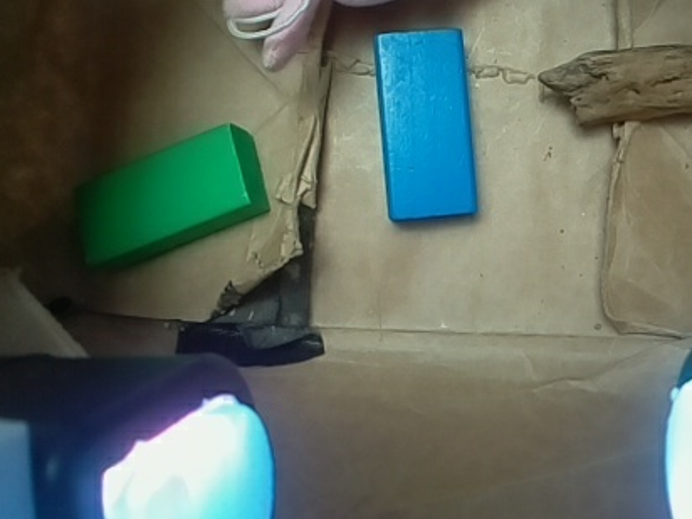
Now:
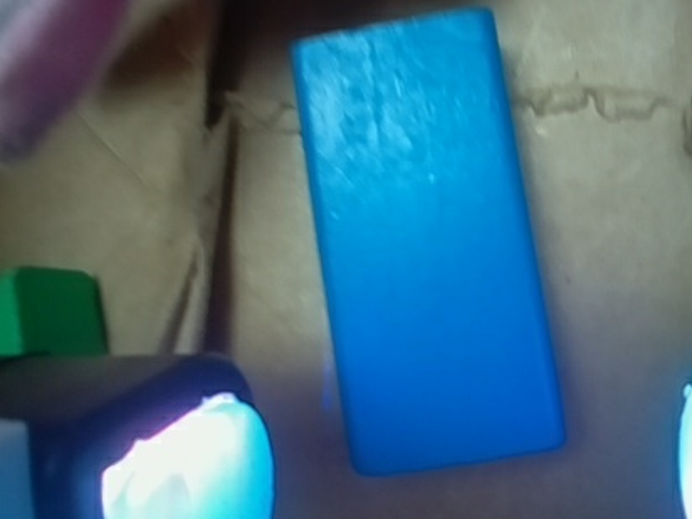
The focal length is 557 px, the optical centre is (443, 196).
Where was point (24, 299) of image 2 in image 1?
[234, 138]
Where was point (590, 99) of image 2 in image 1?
[500, 73]
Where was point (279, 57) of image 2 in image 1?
[355, 37]
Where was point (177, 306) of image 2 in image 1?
[304, 149]
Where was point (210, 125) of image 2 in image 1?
[322, 66]
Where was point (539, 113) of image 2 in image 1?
[477, 76]
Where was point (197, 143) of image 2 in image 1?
[316, 74]
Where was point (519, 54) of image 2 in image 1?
[470, 49]
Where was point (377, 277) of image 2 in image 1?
[406, 137]
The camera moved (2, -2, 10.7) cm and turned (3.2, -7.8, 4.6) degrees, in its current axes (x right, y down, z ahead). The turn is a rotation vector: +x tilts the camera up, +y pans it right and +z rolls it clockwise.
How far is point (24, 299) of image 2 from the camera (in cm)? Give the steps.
Same point in image 1: (234, 138)
Lens distortion: too large to triangulate
Estimated depth ≈ 8.1 cm
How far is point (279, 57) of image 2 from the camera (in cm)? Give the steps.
Same point in image 1: (355, 37)
Lens distortion: small
Without the rotation = (355, 37) rotated by (-3.2, 7.8, -4.6) degrees = (421, 76)
Shift in x = 421 - 279 = 142 px
Pixels from centre = 421 - 443 = -22 px
Depth = (focal length * move right - pixels from centre * move ahead) / shift = (557 * 2 - (-22) * 10.7) / 142 = (1114 - (-235.4)) / 142 = 1349.4 / 142 = 9.5 cm
